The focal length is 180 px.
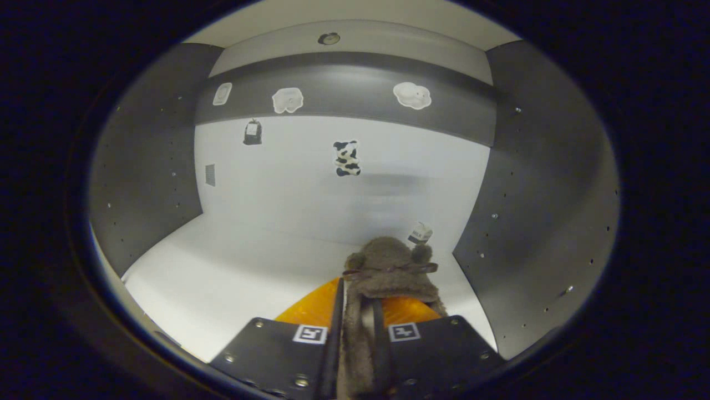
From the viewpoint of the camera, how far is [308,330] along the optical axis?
62mm

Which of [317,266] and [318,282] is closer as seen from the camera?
[318,282]

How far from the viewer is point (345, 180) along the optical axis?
0.731 ft

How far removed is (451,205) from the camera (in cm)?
22.8

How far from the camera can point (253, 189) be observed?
23.7cm

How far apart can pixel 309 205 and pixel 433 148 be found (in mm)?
185

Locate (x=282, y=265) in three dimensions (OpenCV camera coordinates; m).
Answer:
(-0.098, 0.094, 0.212)

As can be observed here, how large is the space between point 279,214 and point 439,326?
0.822 ft

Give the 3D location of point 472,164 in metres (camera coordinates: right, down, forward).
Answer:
(0.159, -0.061, 0.199)

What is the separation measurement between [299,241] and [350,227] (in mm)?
85

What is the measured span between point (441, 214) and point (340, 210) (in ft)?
0.47

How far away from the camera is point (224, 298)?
0.13m

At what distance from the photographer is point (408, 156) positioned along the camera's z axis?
20.4cm

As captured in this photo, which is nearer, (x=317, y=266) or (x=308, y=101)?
(x=308, y=101)

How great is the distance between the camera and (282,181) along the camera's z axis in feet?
0.75

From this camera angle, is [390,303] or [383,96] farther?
[383,96]

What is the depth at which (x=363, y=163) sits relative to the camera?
0.696 ft

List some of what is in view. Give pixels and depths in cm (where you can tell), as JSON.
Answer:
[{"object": "white cabinet shelf", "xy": [232, 266], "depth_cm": 18.6}, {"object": "fuzzy brown slipper", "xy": [389, 266]}]
